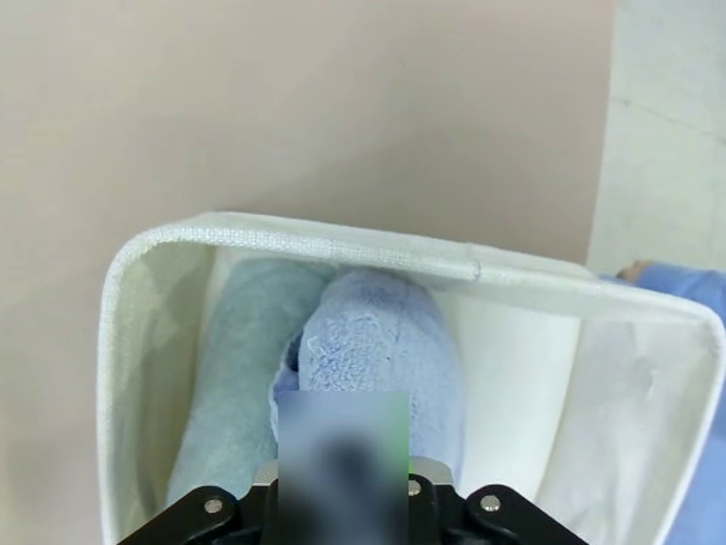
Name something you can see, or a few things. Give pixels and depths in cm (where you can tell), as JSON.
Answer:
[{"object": "lavender-blue cone towel", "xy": [377, 361]}, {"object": "pale green cone towel", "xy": [238, 375], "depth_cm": 24.7}]

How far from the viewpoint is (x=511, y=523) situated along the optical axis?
0.292 feet

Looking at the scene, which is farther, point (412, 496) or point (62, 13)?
point (62, 13)

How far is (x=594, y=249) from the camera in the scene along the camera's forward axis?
123.9 centimetres

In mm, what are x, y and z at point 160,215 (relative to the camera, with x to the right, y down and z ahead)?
(-128, -37, 306)

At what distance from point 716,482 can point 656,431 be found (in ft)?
0.384

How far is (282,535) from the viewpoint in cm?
8.7

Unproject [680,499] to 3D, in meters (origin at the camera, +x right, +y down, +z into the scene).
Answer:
(0.171, 0.118, 0.215)

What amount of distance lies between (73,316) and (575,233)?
1.139ft

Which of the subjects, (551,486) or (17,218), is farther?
(551,486)

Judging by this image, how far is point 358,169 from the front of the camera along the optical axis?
312 millimetres

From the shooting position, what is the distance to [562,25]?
1.011ft

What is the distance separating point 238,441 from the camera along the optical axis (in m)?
0.223

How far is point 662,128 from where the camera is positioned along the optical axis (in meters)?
1.216

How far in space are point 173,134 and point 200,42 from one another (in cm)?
6.2

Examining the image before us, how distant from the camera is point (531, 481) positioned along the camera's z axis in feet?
1.128

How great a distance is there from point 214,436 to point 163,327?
0.059 metres

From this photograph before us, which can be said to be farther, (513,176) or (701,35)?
(701,35)
